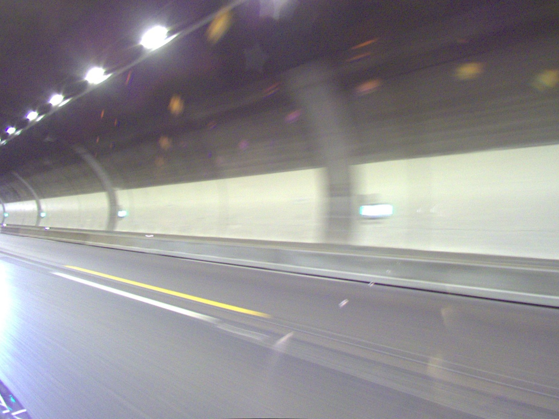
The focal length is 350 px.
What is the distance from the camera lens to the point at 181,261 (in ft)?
36.6

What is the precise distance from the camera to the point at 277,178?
50.7ft

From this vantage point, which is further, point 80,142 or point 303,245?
point 80,142

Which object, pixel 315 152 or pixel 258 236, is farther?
pixel 258 236

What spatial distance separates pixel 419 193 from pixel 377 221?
173 centimetres

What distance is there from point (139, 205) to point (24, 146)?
12.8 meters

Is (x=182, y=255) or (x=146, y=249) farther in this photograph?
(x=146, y=249)

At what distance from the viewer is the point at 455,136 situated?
1067cm

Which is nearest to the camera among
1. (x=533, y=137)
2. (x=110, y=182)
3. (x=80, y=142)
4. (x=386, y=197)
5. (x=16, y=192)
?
(x=533, y=137)

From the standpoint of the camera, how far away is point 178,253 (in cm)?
1122

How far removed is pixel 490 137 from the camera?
33.4ft

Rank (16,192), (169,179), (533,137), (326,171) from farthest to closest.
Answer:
1. (16,192)
2. (169,179)
3. (326,171)
4. (533,137)

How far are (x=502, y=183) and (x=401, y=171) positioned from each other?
9.47ft

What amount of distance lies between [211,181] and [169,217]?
4.71m

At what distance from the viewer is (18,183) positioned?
38.7 m

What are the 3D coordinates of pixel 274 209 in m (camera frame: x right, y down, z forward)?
(-0.24, 0.01, 15.77)

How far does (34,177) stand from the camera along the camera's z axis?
34101mm

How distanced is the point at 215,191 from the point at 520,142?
13.1 metres

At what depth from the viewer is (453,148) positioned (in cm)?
1081

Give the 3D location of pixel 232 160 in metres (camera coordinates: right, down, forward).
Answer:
(-2.29, -2.29, 16.71)

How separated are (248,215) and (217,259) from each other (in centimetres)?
698

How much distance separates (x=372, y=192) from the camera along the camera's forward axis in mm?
12778

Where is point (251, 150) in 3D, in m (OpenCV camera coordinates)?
(-1.27, -2.58, 15.57)
